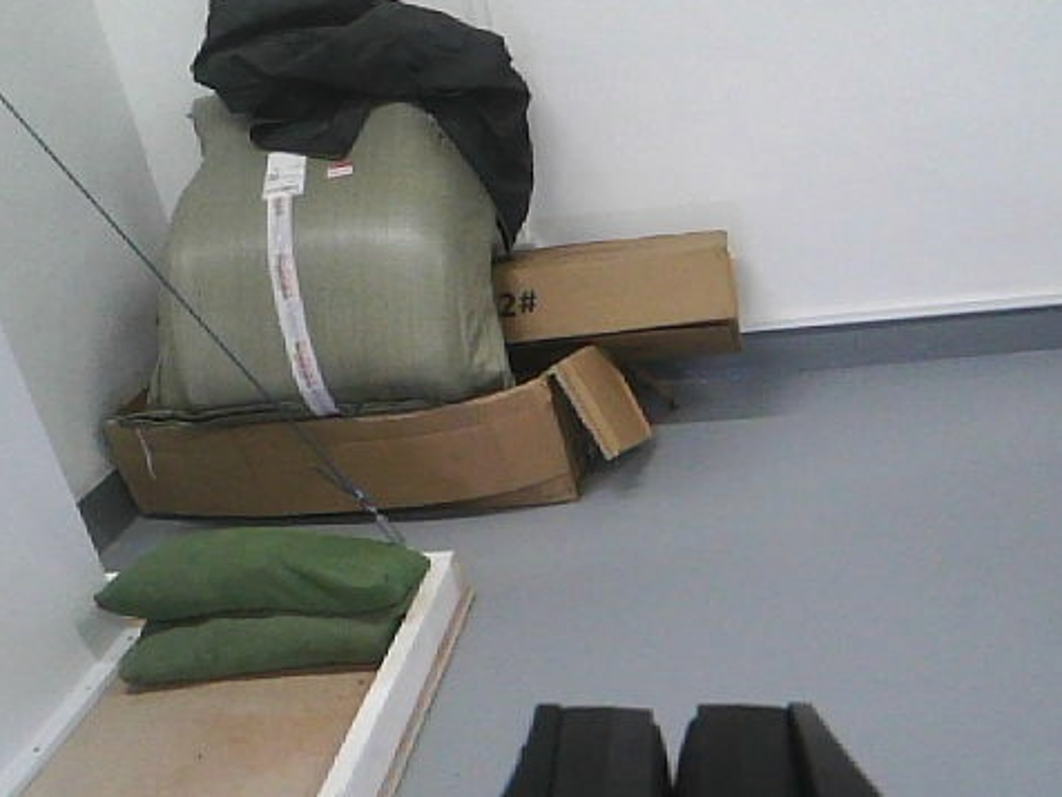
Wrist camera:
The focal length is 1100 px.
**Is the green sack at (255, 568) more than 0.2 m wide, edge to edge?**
no

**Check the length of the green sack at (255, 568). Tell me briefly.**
0.46 m end to end.

